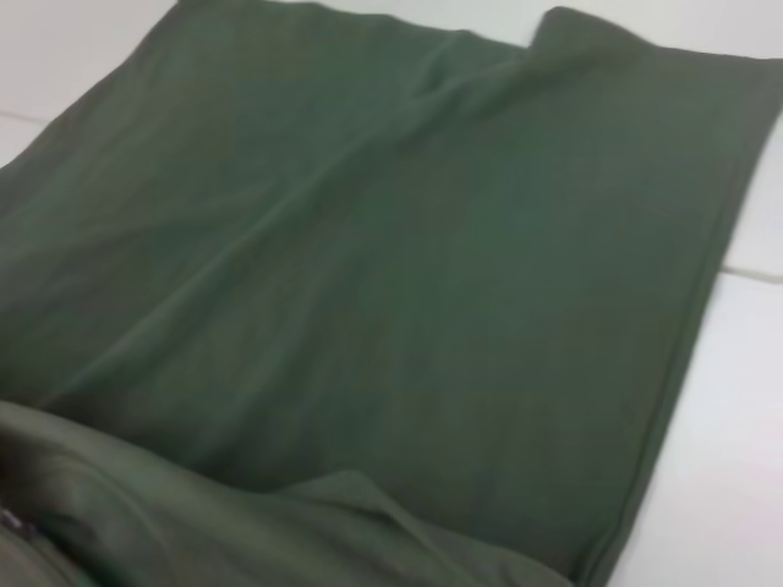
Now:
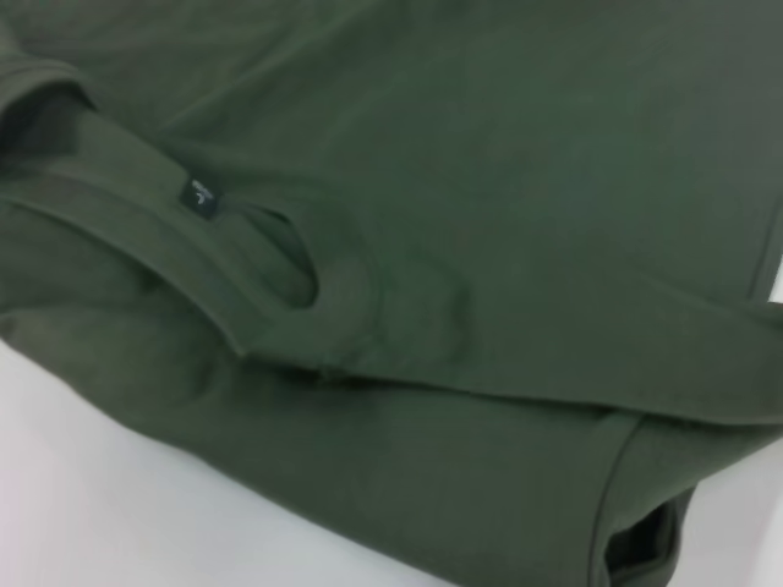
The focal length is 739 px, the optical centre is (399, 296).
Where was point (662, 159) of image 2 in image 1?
[589, 277]
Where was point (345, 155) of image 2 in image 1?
[327, 310]
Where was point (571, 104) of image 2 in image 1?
[510, 233]
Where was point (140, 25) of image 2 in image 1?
[145, 205]
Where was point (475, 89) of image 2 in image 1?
[428, 229]
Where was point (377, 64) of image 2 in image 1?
[345, 216]
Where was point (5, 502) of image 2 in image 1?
out of view
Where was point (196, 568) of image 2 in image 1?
out of view
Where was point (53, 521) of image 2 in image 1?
out of view
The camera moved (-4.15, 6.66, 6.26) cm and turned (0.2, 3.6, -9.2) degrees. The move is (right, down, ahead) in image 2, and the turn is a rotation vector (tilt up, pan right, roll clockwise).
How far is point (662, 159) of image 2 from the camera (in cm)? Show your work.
Match in image 1: (589, 277)
Lens distortion: small
Without the rotation = (589, 277) rotated by (-0.2, -3.6, 9.2) degrees = (541, 306)
Shift in y = 306 - 159 = 147 px
Pixels from centre = 306 - 296 = 10 px
Depth = (focal length * move down - pixels from centre * move ahead) / shift = (739 * 6.66 - 10 * 6.26) / 147 = (4921.74 - 62.6) / 147 = 4859.14 / 147 = 33.1 cm
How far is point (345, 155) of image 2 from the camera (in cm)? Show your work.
Match in image 1: (327, 310)
Lens distortion: small
Without the rotation = (327, 310) rotated by (-0.2, -3.6, 9.2) degrees = (278, 297)
Shift in y = 297 - 155 = 142 px
Pixels from centre = 297 - 296 = 1 px
Depth = (focal length * move down - pixels from centre * move ahead) / shift = (739 * 6.66 - 1 * 6.26) / 142 = (4921.74 - 6.26) / 142 = 4915.48 / 142 = 34.6 cm
